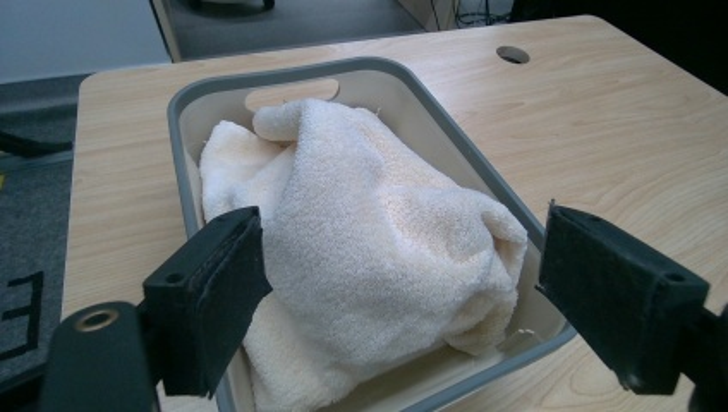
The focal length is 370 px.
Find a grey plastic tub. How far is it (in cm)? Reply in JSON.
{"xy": [364, 81], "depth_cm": 33.7}
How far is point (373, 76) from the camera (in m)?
0.335
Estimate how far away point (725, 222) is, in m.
0.366
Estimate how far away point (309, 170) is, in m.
0.185
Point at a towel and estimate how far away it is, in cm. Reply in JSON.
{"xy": [395, 248], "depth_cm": 17.3}
